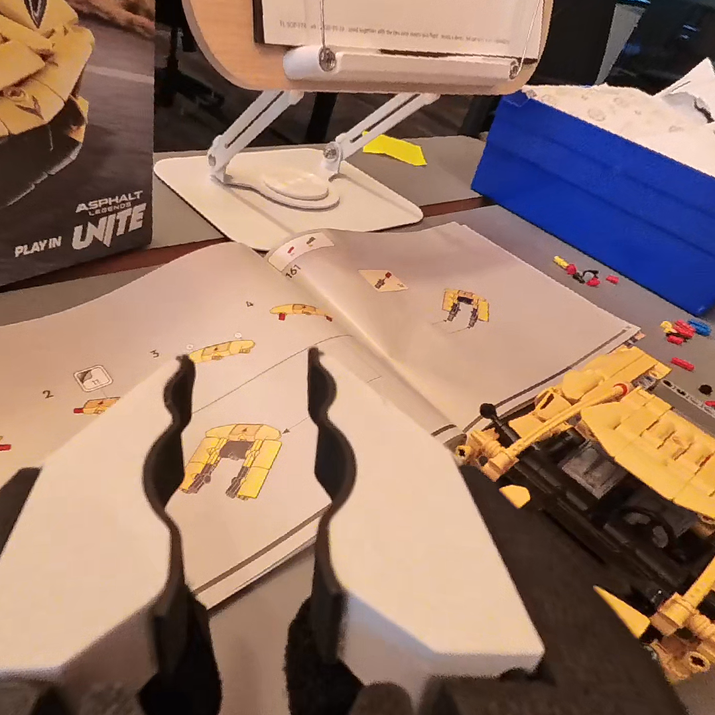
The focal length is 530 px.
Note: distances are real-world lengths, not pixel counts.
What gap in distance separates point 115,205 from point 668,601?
347 millimetres

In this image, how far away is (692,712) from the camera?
0.763ft

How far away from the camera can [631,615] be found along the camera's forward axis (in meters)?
0.20

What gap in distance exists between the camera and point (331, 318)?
329mm

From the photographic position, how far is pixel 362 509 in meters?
0.09

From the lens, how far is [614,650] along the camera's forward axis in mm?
69

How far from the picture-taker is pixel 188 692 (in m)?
0.17

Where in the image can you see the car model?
(641,488)

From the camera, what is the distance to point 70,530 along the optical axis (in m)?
0.07

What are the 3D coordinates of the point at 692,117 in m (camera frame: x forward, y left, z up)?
(0.685, -0.339, 0.246)

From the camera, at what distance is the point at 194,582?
0.19 metres

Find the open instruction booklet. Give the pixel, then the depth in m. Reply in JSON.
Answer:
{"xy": [7, 432], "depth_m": 0.214}

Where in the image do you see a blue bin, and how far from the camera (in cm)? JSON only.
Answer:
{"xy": [641, 212], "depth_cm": 55.9}

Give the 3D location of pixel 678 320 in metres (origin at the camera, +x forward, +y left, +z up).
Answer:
(0.539, -0.267, 0.024)
